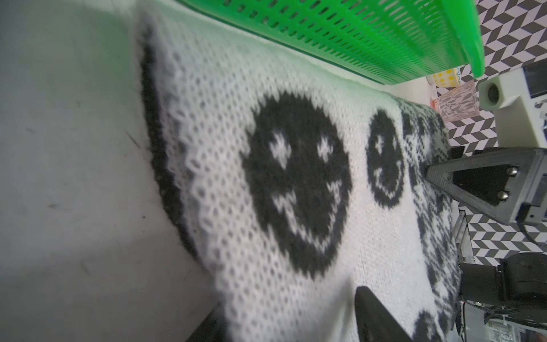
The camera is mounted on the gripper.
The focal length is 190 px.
how much further forward from the jaw tips to the green basket at (394, 40)
A. 11.6 cm B. 19.9 cm C. 6.8 cm D. 4.0 cm
A
In which lateral direction, left or right, does the green basket at (394, 40) sit relative to the gripper?
A. right B. left
A
Need the vertical delta between the gripper's pointing axis and the green basket at (394, 40) in gripper coordinates.
A. down by 10.9 cm B. up by 10.9 cm
B
